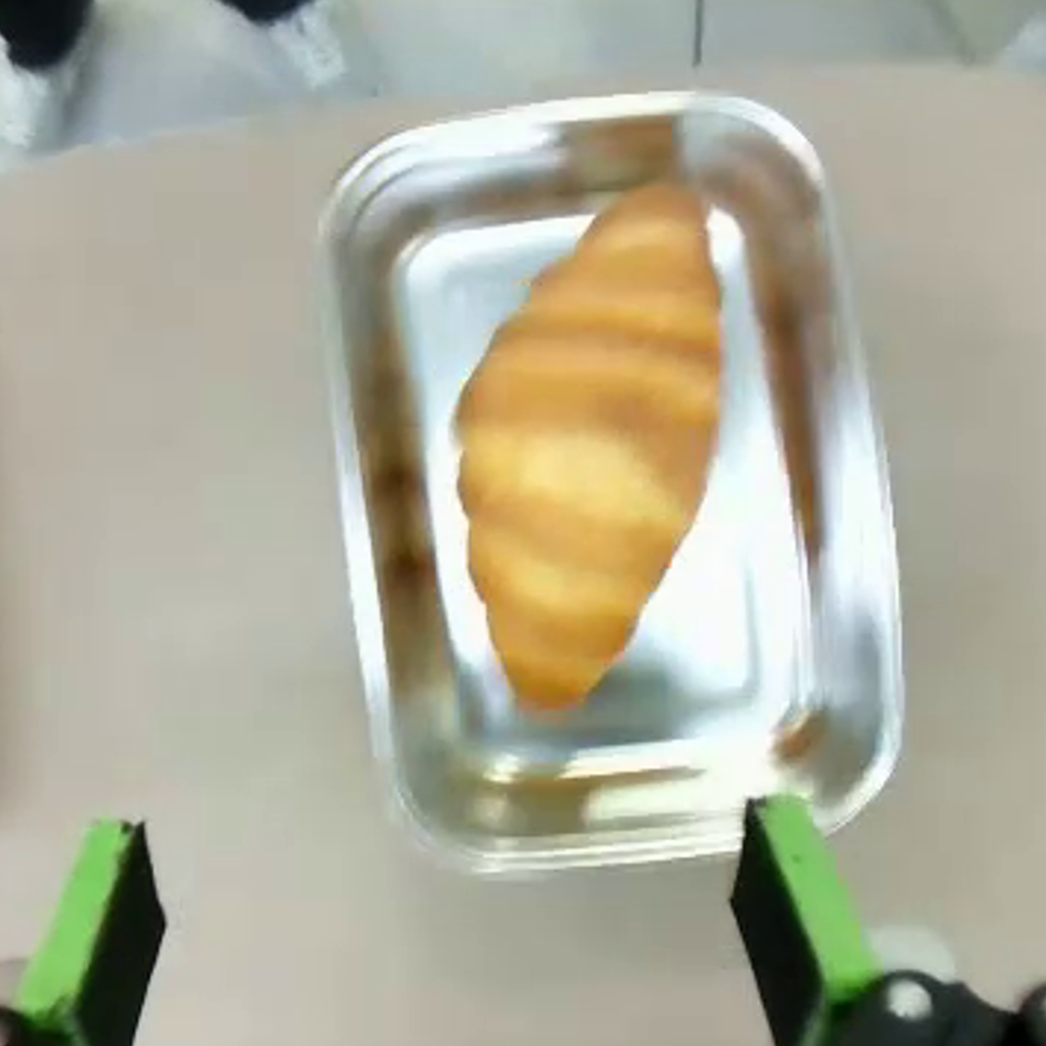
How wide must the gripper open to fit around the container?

About 0.131 meters.

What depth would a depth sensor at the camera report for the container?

Approximately 0.274 meters.

